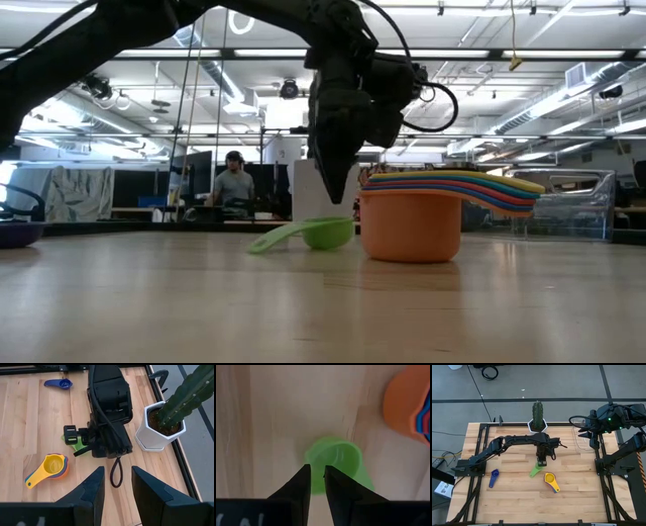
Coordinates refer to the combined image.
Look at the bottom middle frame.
Input: How far apart are the fingertips and the green measuring cup near <335, 461>, in inches? Round it. Reply in plain English.
Output: It's 2 in.
